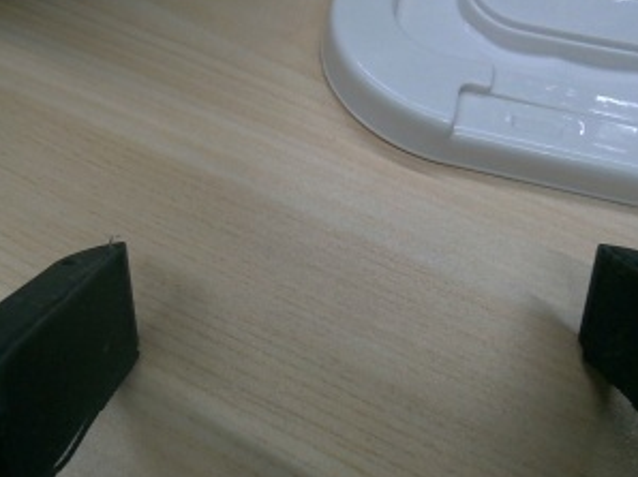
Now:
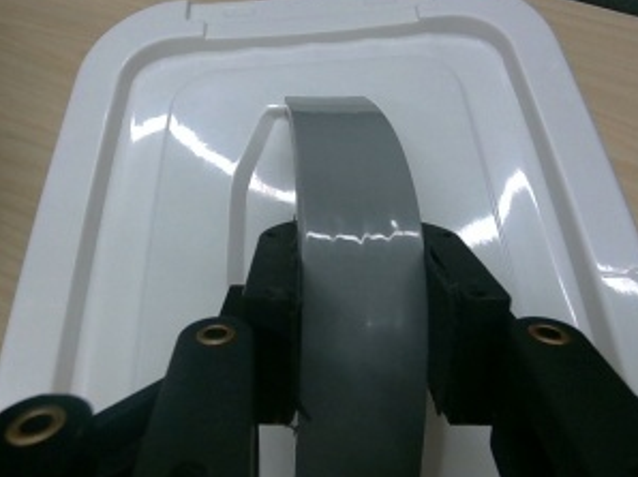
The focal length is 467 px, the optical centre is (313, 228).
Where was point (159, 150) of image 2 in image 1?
out of view
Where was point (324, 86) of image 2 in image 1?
out of view
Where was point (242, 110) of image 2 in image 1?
out of view
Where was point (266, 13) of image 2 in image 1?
out of view
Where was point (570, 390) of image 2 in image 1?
on the gripper
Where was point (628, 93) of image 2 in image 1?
out of view
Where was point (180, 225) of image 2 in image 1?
out of view
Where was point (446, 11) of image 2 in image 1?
out of view
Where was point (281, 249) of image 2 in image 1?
out of view
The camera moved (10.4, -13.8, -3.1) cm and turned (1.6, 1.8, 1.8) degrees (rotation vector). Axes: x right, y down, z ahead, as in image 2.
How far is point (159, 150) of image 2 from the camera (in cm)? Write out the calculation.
In image 1: out of view, so can't triangulate
Depth by eye ≈ 16.4 cm
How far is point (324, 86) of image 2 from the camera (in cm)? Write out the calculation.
In image 1: out of view, so can't triangulate
Depth by eye ≈ 16.8 cm
